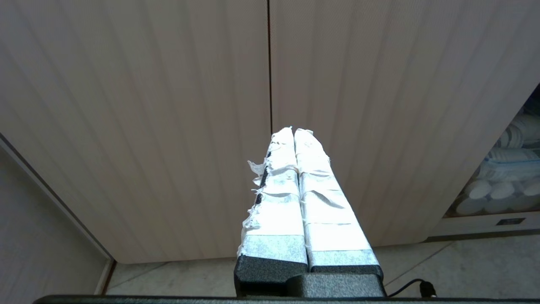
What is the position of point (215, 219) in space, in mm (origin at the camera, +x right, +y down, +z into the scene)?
(-117, 143, 613)

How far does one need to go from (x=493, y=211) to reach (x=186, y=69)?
88.4 centimetres

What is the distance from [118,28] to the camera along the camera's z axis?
0.323 metres

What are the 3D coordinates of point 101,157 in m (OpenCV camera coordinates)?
(-0.283, 0.004, 0.468)

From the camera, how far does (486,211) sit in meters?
0.766

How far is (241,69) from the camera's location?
368 millimetres

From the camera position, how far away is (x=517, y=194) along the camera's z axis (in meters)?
0.726

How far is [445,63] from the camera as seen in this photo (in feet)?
1.255

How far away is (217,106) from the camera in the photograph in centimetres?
40.6

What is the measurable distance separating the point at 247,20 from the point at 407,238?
689 millimetres

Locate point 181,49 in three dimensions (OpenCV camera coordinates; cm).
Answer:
(-10.8, -13.2, 34.4)

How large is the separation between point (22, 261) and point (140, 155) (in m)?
0.328

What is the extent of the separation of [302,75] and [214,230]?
42.6 cm

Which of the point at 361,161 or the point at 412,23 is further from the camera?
the point at 361,161

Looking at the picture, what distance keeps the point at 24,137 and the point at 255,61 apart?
0.391m

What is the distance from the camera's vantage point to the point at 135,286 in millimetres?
753

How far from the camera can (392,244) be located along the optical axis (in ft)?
2.478

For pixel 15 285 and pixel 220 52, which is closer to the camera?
pixel 220 52

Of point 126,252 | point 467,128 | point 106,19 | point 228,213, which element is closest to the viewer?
point 106,19

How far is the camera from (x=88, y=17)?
1.030 feet

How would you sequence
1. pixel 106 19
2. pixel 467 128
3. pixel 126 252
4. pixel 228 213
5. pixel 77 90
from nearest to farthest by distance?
pixel 106 19, pixel 77 90, pixel 467 128, pixel 228 213, pixel 126 252

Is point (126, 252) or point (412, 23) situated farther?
point (126, 252)

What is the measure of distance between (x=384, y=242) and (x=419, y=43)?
55.6 centimetres
